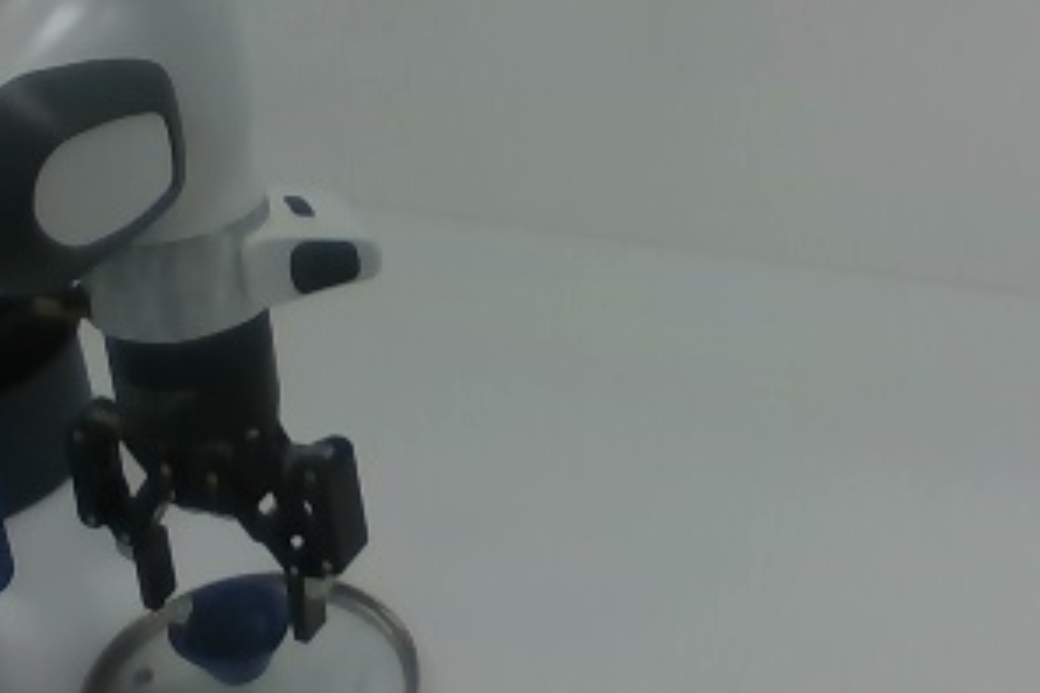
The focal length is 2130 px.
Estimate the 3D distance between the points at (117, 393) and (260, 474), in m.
0.074
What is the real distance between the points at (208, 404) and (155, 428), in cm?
2.7
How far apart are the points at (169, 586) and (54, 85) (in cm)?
32.4
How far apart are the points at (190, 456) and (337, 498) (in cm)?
7.2
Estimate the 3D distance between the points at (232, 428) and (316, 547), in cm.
6.9
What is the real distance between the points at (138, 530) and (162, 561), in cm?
3.2
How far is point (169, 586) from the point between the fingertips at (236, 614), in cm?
4.1
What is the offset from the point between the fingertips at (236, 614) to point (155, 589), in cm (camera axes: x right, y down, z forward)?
-3.9, -1.1, 0.9
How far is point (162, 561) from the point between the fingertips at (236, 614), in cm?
4.5
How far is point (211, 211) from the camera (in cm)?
88.5
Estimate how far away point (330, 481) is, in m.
0.941
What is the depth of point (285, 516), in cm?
97.1
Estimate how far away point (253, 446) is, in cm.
94.8
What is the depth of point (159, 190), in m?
0.839
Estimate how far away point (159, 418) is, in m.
0.930
